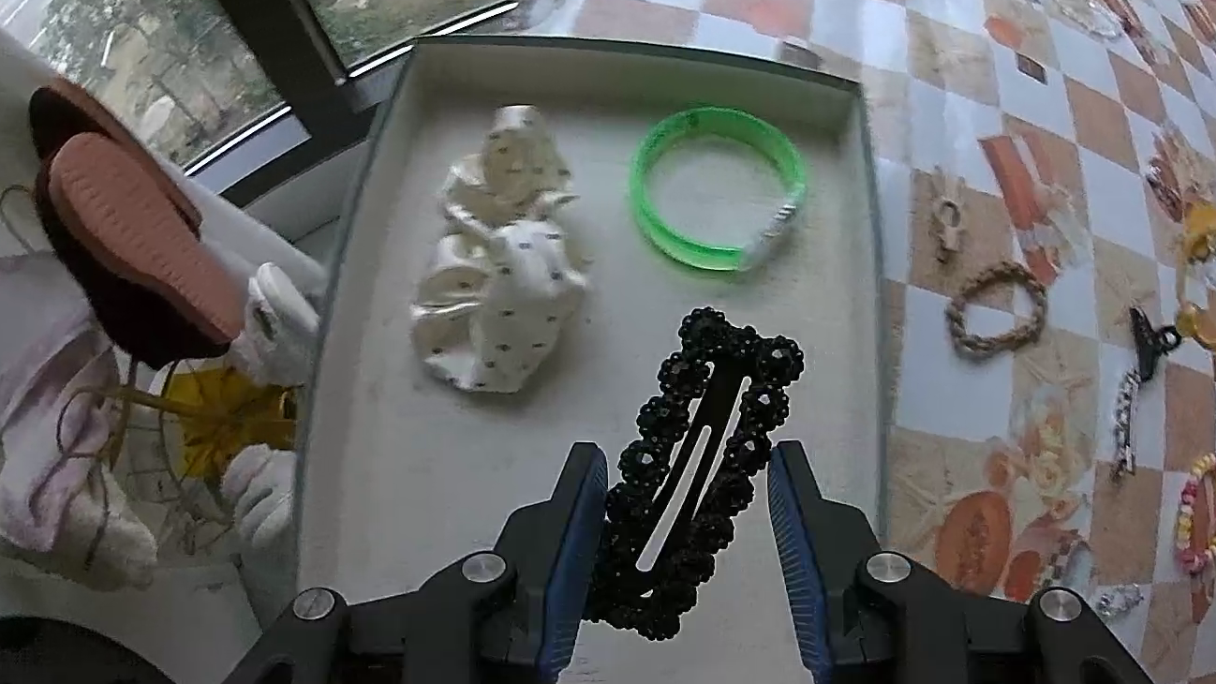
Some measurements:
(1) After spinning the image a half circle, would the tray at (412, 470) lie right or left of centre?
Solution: right
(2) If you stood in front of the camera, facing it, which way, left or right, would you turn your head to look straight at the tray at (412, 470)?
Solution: right
